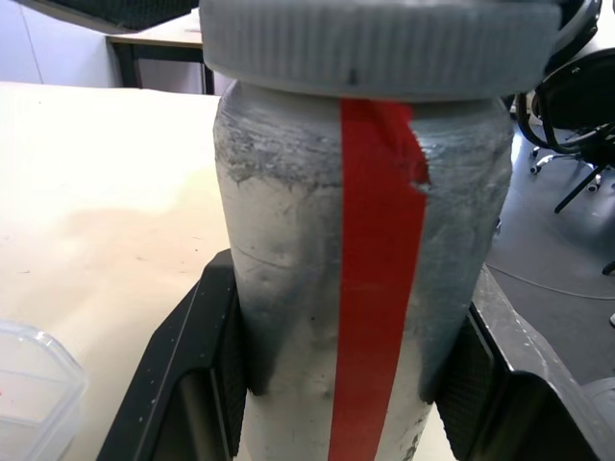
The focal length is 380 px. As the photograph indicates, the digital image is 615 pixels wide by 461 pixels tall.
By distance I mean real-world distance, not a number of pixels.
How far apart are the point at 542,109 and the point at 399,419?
278mm

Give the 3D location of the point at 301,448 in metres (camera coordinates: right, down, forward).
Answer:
(-0.001, 0.043, 0.075)

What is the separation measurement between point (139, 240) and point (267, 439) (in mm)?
201

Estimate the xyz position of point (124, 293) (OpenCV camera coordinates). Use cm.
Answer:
(-10.0, 3.3, 20.6)

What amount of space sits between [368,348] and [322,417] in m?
0.019

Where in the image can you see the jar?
(360, 278)

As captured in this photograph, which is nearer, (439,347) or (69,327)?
(439,347)

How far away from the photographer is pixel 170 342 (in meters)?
0.060

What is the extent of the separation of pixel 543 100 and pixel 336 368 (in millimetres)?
283

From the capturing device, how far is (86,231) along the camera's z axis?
9.98 inches

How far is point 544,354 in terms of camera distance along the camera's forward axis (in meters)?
0.057

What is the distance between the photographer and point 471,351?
62 millimetres

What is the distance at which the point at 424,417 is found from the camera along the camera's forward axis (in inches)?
3.06

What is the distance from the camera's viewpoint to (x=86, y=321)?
0.611 ft

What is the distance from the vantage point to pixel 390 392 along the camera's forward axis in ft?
0.215

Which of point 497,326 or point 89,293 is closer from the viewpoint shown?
point 497,326

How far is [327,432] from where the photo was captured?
2.80 inches
